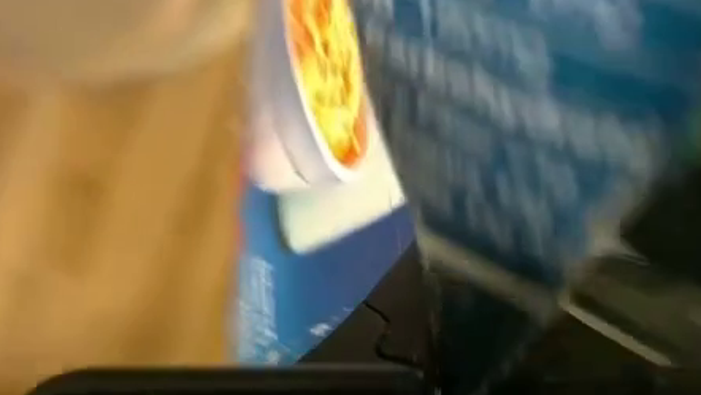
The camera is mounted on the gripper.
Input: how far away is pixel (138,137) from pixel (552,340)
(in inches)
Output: Approximately 13.8in.
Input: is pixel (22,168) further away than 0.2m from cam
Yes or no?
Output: Yes.
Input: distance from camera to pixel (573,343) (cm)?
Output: That's 6.2cm.
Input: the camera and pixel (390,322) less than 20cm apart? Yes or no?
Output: Yes.
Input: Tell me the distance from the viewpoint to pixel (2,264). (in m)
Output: The camera is 0.357m from pixel (2,264).
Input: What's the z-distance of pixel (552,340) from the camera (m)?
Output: The camera is 0.062m from pixel (552,340).
